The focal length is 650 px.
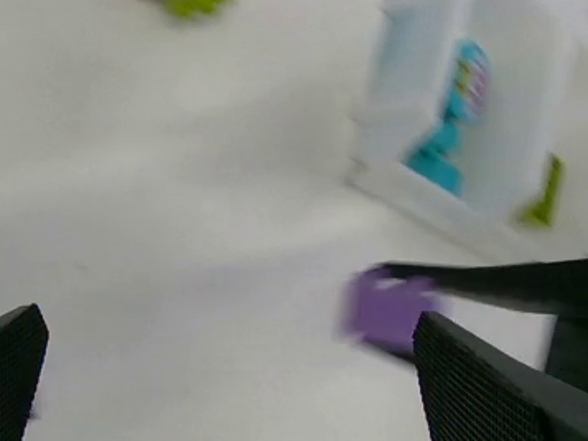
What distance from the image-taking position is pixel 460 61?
49.6 centimetres

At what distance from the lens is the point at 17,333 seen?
0.423 feet

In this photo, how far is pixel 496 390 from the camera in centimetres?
10.1

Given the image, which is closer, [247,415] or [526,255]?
[247,415]

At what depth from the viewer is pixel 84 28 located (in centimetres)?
35.9

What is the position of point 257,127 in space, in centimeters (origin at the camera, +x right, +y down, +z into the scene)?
(-2.4, -6.1, 43.0)

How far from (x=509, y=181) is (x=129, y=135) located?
27.9 cm

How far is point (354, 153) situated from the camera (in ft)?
1.550

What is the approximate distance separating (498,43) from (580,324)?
35.3 centimetres

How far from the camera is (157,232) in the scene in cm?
38.8

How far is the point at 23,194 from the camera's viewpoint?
1.117ft

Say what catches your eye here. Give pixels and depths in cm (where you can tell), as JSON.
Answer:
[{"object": "tray", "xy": [503, 25], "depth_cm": 52.3}, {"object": "lime brick", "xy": [549, 194]}]

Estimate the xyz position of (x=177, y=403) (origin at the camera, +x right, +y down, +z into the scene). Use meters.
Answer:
(-0.074, 0.116, 0.398)

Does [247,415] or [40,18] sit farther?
[247,415]

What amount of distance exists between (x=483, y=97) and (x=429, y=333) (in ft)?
1.385

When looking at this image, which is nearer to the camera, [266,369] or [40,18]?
[40,18]

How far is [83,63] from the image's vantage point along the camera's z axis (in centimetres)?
35.9

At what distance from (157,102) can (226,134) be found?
51 mm
